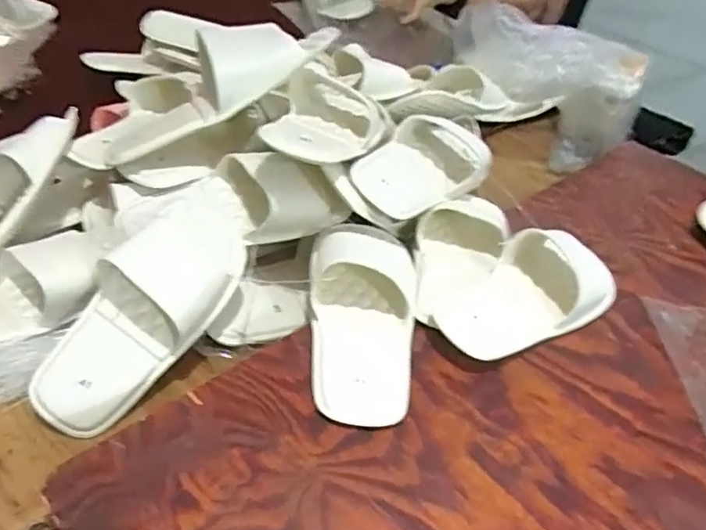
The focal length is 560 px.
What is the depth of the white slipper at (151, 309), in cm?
49.3
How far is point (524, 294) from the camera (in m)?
0.514
